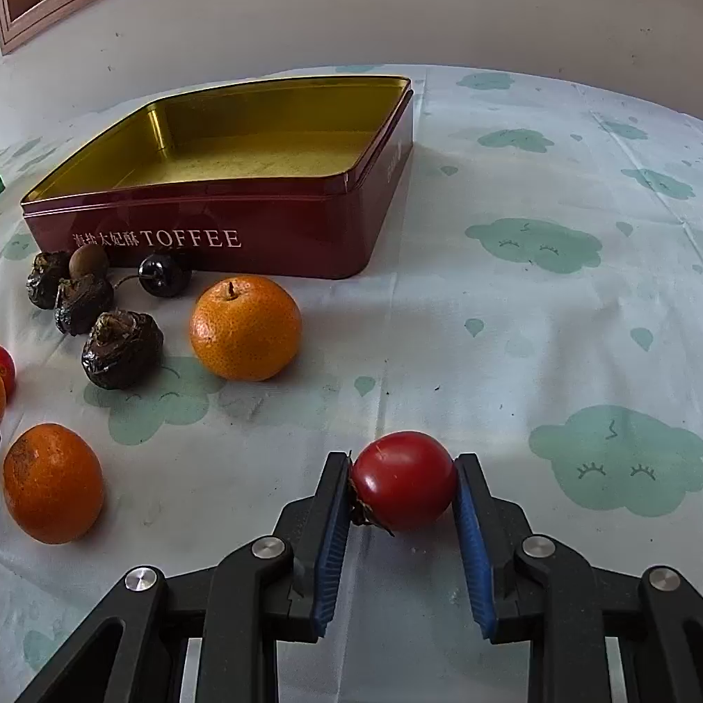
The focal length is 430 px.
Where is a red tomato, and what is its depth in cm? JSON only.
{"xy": [405, 480], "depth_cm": 10.3}
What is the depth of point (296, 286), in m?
0.190
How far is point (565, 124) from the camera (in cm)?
33.7
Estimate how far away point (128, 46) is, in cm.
50.2
